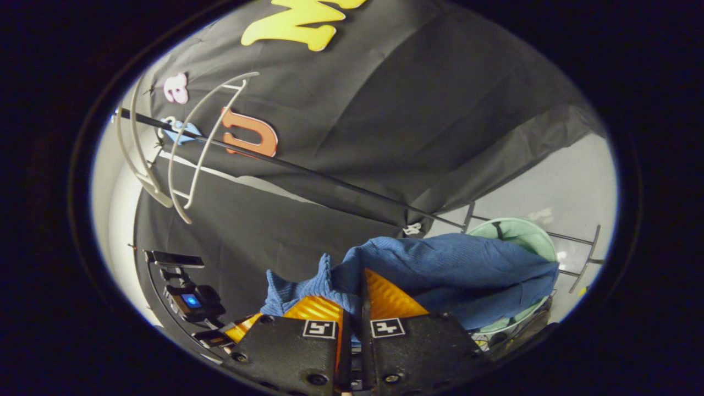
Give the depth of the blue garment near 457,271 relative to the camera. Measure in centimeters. It's 13.8cm away.
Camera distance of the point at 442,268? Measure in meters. Roughly 0.141m from the viewpoint.
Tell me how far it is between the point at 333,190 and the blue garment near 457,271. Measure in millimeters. Best guess: 819mm.
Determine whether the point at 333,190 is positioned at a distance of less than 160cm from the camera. yes
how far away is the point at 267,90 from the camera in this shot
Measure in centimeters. It's 40.5cm away.
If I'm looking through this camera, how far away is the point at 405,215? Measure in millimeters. That's 996mm.
